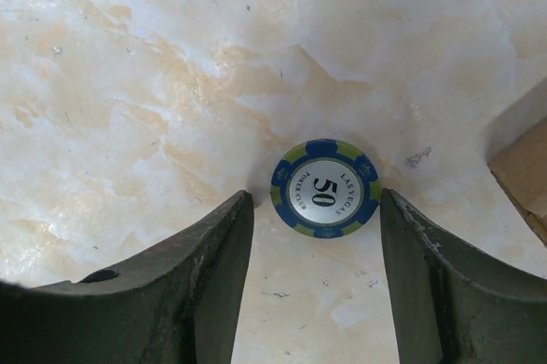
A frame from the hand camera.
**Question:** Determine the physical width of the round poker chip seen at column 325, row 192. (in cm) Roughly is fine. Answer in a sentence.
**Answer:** To grasp the round poker chip seen at column 325, row 192, the gripper must open about 4 centimeters.

